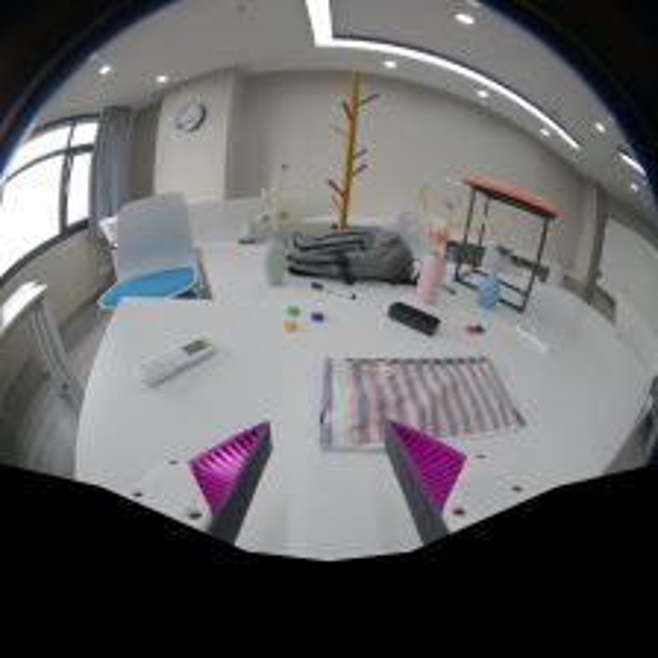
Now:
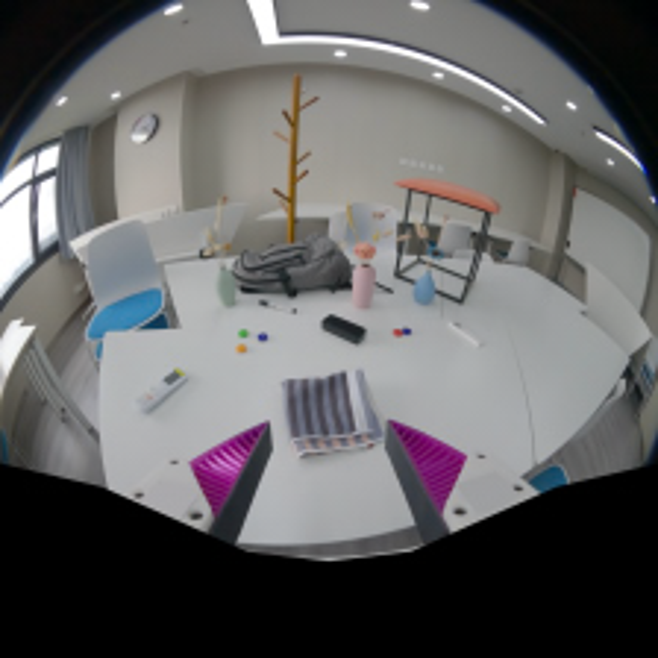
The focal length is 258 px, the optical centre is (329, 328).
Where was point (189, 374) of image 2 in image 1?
[218, 346]
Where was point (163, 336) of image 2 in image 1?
[191, 305]
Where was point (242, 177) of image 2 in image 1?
[287, 179]
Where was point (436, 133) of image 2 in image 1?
[480, 153]
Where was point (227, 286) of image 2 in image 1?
[276, 261]
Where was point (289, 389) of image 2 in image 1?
[358, 372]
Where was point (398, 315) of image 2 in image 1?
[464, 314]
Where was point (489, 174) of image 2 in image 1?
hidden
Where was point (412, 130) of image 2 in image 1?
[458, 148]
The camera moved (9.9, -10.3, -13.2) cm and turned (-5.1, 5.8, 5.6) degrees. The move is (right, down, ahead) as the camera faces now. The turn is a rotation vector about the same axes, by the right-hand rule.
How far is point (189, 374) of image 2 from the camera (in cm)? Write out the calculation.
Match in image 1: (218, 346)
Lens distortion: too large to triangulate
Depth by eye ≈ 59.6 cm
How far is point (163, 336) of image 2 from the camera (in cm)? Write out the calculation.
Match in image 1: (191, 305)
Lens distortion: too large to triangulate
Depth by eye ≈ 71.3 cm
